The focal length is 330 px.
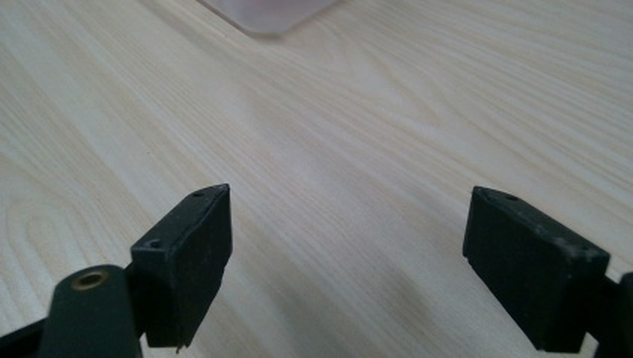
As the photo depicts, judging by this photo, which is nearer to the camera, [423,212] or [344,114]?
[423,212]

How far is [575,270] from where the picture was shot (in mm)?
62

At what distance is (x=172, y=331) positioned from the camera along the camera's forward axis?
0.215 feet

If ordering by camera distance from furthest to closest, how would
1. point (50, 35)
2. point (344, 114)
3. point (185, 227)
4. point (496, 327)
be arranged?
point (50, 35) → point (344, 114) → point (496, 327) → point (185, 227)

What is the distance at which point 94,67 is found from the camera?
0.607 feet

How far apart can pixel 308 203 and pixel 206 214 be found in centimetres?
6.9

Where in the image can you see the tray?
(270,11)

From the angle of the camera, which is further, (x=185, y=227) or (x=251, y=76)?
(x=251, y=76)

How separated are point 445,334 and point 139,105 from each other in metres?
0.177

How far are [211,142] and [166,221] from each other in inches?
3.61

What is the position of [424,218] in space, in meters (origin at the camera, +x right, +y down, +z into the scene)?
(0.047, 0.017, 0.140)

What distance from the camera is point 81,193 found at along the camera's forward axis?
0.464ft

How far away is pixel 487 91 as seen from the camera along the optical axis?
18.3cm

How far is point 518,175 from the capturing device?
153mm

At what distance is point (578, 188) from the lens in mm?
149

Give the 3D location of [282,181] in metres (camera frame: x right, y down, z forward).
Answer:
(-0.015, 0.001, 0.148)

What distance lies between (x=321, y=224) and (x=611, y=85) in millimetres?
191

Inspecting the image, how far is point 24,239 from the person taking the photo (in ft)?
0.422
